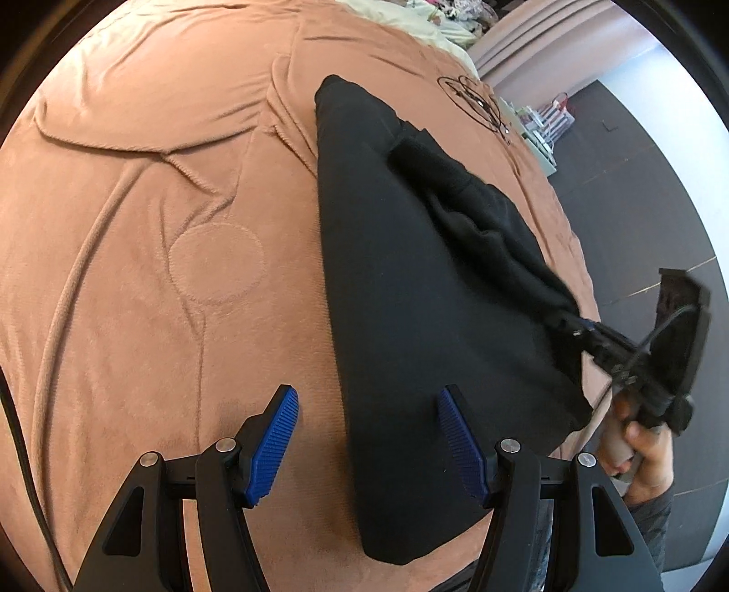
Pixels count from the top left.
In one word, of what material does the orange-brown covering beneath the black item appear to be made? Fabric
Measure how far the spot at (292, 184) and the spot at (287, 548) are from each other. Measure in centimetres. Roughly 23.2 centimetres
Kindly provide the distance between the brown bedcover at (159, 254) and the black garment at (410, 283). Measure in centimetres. Roughly 13.7 centimetres
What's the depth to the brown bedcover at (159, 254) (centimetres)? Roughly 11.8 centimetres
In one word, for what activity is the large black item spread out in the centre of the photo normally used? Wearing
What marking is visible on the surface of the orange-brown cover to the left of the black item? The cover bears a raised design of curving lines and a round outline.
